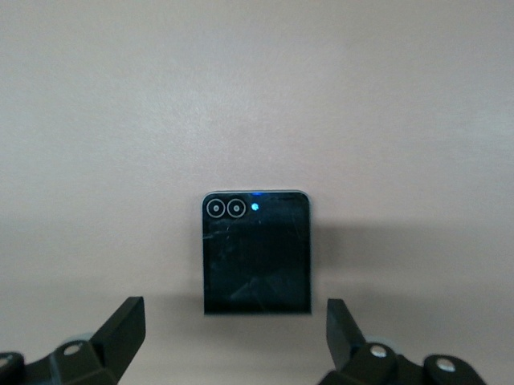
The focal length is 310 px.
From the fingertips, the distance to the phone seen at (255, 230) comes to 0.061m.
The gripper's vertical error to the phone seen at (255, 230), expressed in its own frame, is 0.029m up.
